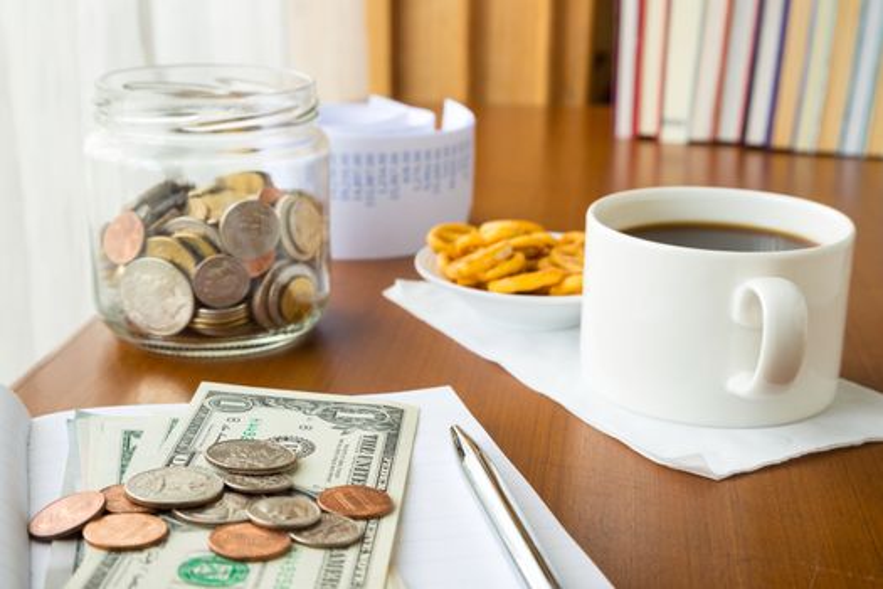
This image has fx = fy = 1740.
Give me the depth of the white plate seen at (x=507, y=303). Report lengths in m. 0.561 meters
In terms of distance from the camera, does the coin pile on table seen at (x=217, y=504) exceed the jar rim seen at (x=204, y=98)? No
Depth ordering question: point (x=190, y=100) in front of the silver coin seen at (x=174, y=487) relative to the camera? No
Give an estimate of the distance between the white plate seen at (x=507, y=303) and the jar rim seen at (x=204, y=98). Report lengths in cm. 11.9 centimeters
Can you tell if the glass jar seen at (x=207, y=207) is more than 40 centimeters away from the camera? Yes
